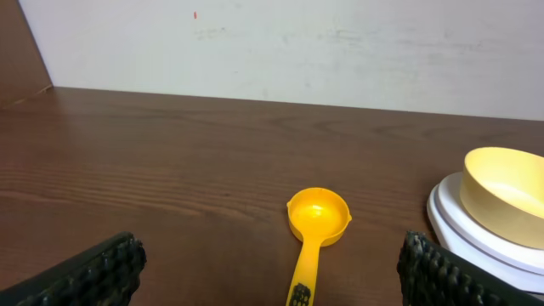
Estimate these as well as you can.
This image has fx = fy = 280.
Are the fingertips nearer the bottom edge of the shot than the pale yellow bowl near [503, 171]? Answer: Yes.
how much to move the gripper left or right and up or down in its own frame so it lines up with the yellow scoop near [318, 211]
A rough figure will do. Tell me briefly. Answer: Move 5 cm to the right and 13 cm down.
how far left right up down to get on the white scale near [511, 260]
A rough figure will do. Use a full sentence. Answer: Before approaching the white scale, the arm must first move 22 cm to the right and 13 cm down.
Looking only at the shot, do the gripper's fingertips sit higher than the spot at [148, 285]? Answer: Yes.
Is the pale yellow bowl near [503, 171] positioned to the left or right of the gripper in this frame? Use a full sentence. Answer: With the gripper as reference, the pale yellow bowl sits to the right.
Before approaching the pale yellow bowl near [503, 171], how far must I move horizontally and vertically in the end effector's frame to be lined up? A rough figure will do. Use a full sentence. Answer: Move the gripper 26 cm to the right and 8 cm down.
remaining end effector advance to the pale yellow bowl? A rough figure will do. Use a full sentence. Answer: In the pointing direction, the distance still to close between the jaws and the pale yellow bowl is 20 cm.
